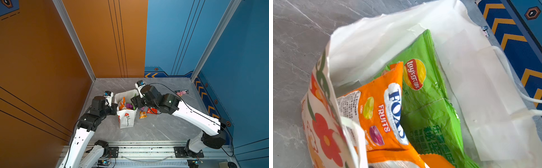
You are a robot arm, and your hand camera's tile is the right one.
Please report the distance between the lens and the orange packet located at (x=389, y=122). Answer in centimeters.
Roughly 11.6 centimeters
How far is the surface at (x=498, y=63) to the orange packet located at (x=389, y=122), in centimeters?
Roughly 12.3 centimeters
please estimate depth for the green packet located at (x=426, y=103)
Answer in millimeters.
Roughly 203 millimeters
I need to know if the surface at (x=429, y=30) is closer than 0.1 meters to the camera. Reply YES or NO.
NO
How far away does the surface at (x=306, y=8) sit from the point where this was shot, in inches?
Roughly 14.8 inches
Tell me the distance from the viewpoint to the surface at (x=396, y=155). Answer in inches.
Roughly 4.8 inches
